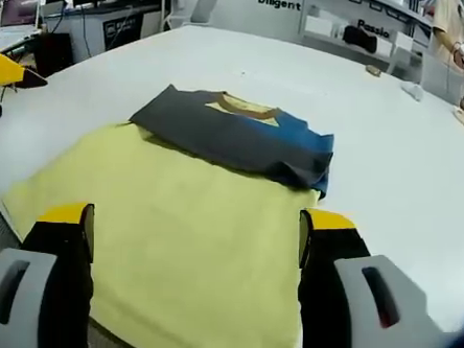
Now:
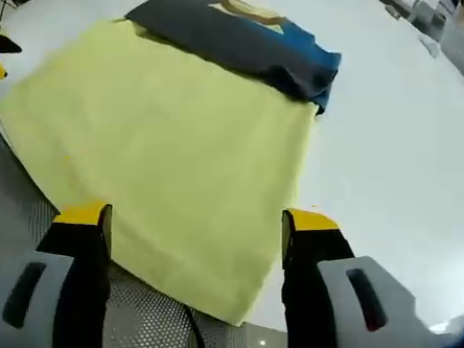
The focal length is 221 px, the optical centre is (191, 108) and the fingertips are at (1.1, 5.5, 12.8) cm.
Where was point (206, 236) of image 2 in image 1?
[229, 326]
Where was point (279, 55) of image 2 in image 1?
[278, 150]
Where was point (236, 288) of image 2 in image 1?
out of view
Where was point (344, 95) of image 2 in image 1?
[343, 168]
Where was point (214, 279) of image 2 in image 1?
out of view
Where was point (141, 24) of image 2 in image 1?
[146, 128]
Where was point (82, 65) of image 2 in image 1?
[89, 169]
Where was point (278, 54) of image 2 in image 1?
[276, 149]
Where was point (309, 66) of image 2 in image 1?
[307, 154]
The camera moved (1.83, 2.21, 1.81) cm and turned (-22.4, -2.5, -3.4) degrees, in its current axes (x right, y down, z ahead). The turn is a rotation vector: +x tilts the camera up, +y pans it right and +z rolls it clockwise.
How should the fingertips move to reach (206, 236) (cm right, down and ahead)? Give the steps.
Match in image 1: (229, 326)
Lens distortion: too large to triangulate
Depth by eye ≈ 15.8 cm
Right of the camera ≈ 1.2 cm
Down from the camera ≈ 10.4 cm
Offset = (right, down, depth) − fingertips = (1.2, 10.4, 15.8) − (1.1, 5.5, 12.8) = (0.1, 4.9, 3.0) cm
Between the fingers? no
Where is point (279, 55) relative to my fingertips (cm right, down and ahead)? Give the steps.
Match in image 1: (278, 150)
Lens distortion: too large to triangulate
Depth by eye ≈ 28.6 cm
Right of the camera ≈ 12.4 cm
Down from the camera ≈ -7.4 cm
Offset = (right, down, depth) − fingertips = (12.4, -7.4, 28.6) − (1.1, 5.5, 12.8) = (11.3, -12.9, 15.8) cm
Between the fingers? no
